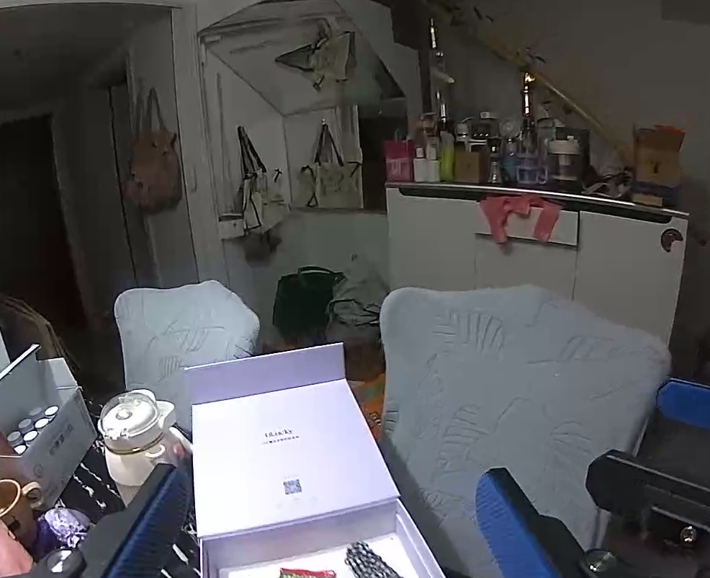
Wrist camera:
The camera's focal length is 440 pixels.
Checking: how far is the point at (557, 263) from the point at (312, 180)? Roughly is fine. Use a full sentence. The actual distance between the point at (557, 263) and the point at (312, 180) is close to 5 feet.
Depth reading at the point at (332, 305)? Roughly is fine. Use a full sentence. Looking through the camera, the point at (332, 305) is about 7 feet away.
Is it the point at (557, 263) or the point at (312, 180) that's closer to the camera? Use a full sentence. Of the point at (557, 263) and the point at (312, 180), nearest the camera position is the point at (557, 263).
what depth is the point at (451, 499) at
Roughly is fine. Use a full sentence. From the viewpoint of this photo, the point at (451, 499) is 2 feet away.
Measure the straight-line distance from the point at (451, 499) to the point at (315, 71). Roughly is fine. Use a full sentence. Measured in 3D, the distance from the point at (451, 499) to the point at (315, 71) is 8 feet.
At what distance from the camera does the point at (315, 71) appear? Roughly is fine. Tell me briefly. The depth of the point at (315, 71) is 8 feet.
